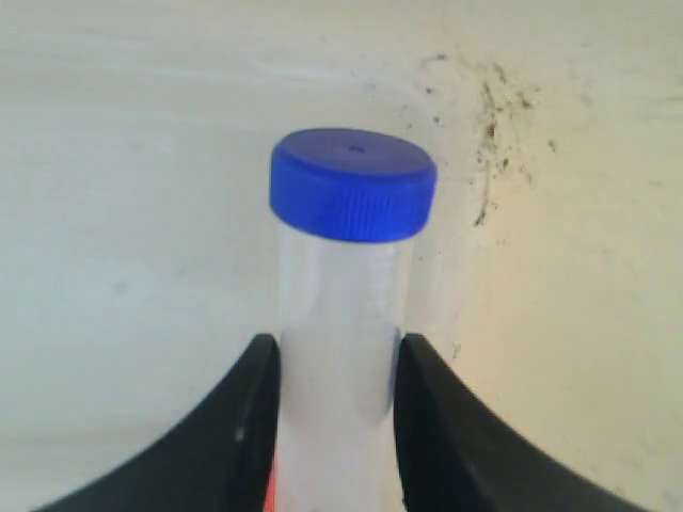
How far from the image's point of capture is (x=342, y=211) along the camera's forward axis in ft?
0.295

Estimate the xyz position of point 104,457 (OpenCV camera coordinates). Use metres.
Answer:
(-0.076, 0.072, 0.170)

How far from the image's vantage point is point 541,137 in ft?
0.538

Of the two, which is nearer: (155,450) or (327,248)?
(155,450)

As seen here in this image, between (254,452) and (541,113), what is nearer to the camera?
(254,452)

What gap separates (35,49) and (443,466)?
136 mm

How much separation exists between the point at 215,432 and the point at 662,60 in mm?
169

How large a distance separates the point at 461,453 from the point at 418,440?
17 millimetres

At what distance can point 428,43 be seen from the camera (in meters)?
0.151

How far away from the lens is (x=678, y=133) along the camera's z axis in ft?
0.566

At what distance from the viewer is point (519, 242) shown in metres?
0.173

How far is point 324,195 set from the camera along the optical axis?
0.295 ft

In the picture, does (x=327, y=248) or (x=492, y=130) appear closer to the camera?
(x=327, y=248)

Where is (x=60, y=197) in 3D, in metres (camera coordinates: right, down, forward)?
(-0.077, -0.010, 0.147)

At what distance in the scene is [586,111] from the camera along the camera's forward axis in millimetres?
165

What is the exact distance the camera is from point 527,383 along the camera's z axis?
7.40 inches

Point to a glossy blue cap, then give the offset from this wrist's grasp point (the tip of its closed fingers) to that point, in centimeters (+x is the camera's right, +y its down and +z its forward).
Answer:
(352, 185), offset (0.3, -4.0, -3.2)

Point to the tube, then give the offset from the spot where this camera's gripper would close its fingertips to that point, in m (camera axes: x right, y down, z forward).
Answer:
[344,309], offset (0.001, -0.017, -0.021)

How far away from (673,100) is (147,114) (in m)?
0.161
